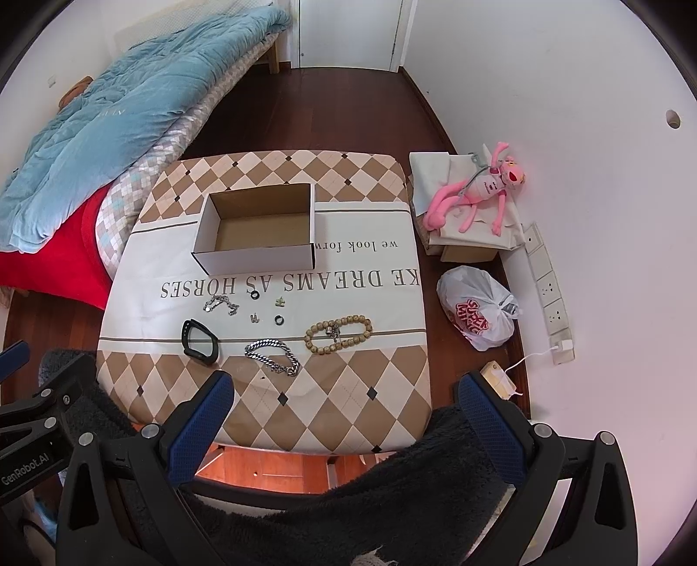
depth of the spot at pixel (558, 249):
59.3 cm
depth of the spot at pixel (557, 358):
59.4 cm
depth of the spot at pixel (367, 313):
39.5 cm
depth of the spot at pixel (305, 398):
34.1 cm
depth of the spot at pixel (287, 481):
63.8 cm
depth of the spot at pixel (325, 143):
121.1 cm
